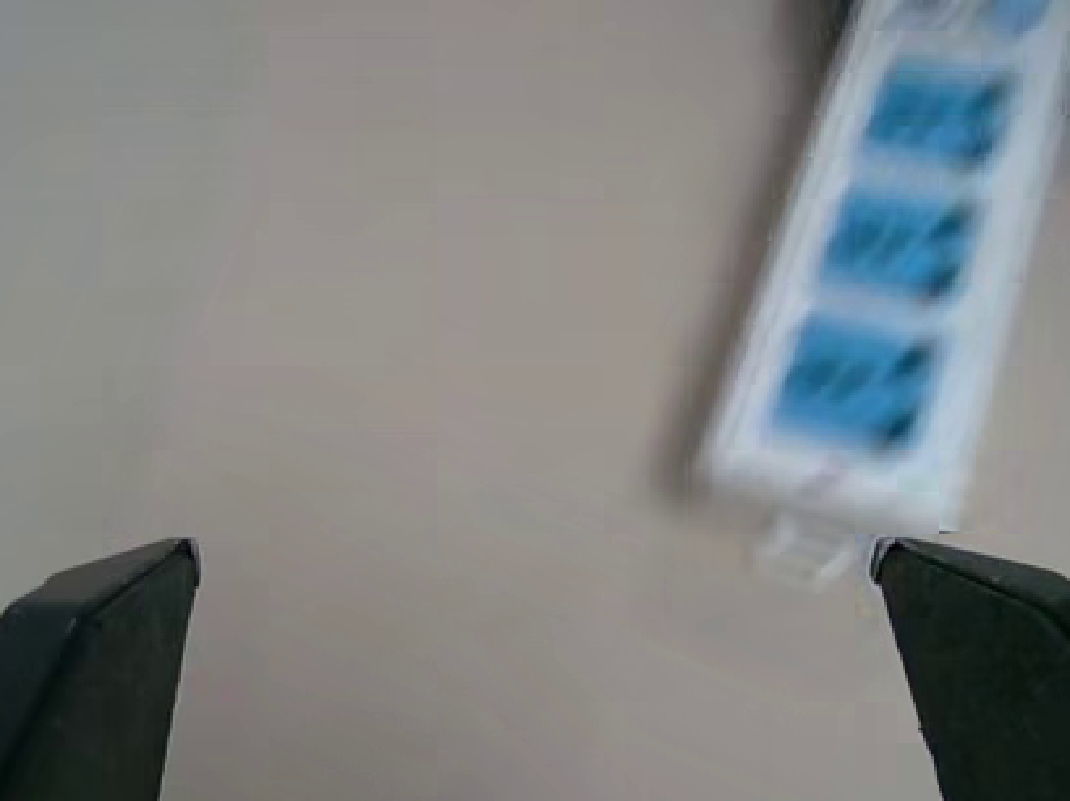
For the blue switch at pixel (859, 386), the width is 3.2cm.
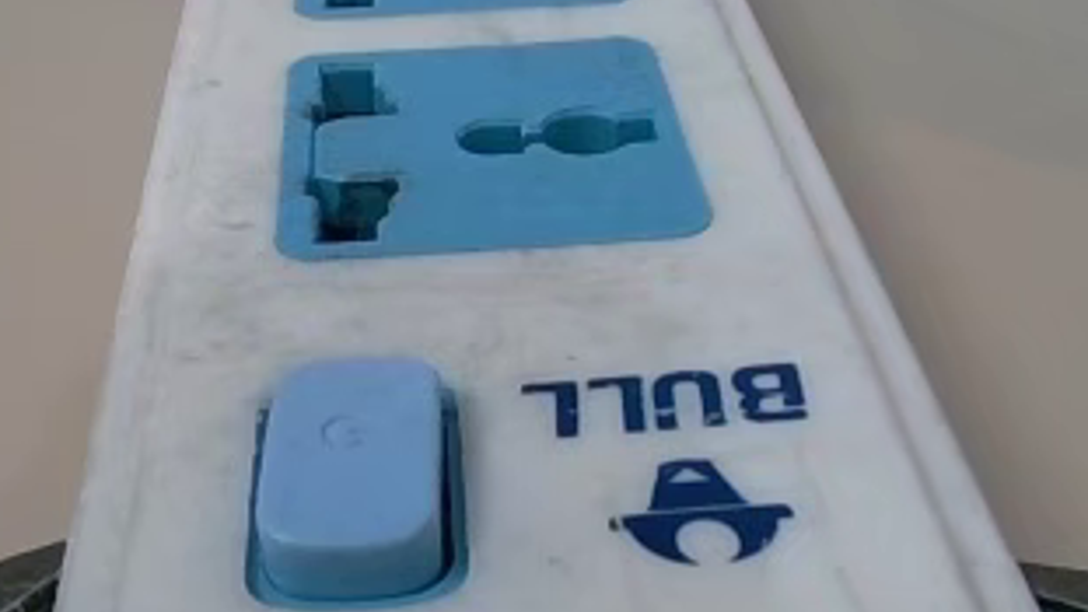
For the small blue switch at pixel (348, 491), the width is 1.1cm.
